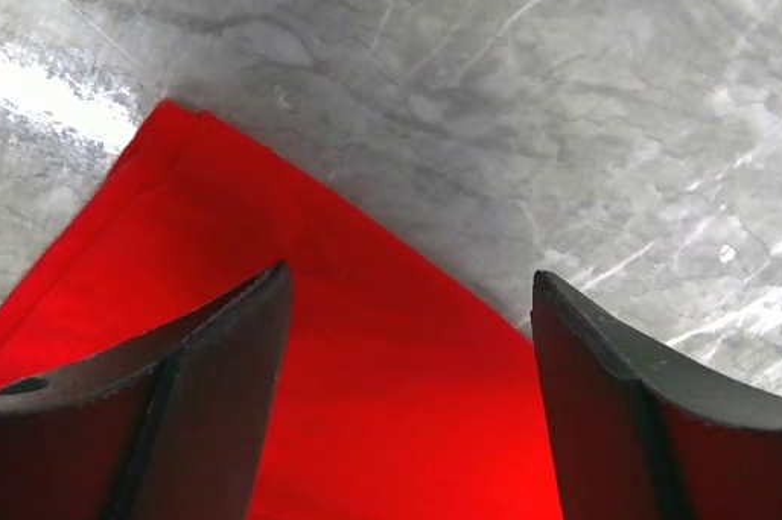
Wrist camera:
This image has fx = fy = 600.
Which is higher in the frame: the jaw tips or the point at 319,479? The jaw tips are higher in the frame.
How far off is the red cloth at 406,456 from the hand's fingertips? About 8.1 cm straight-line.
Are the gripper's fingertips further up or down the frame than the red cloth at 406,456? The gripper's fingertips are further up in the frame.
